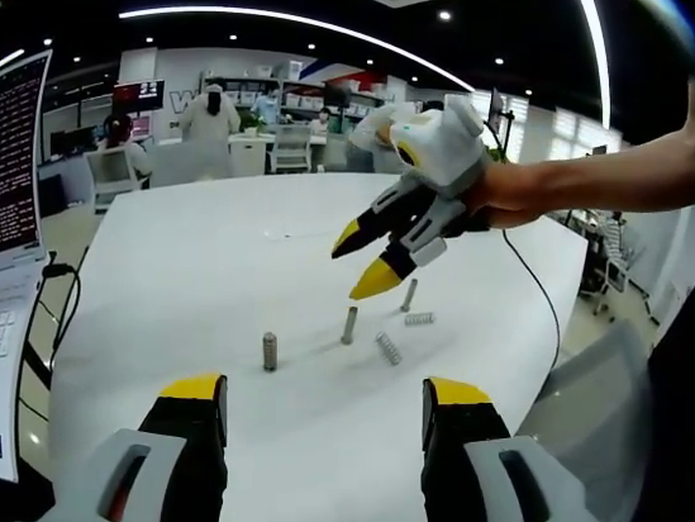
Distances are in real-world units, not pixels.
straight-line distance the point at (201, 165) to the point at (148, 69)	5.14 meters
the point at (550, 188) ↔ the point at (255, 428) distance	0.38 meters
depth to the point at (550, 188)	0.20 meters
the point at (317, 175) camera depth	1.23 meters
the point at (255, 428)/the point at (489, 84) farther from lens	the point at (489, 84)
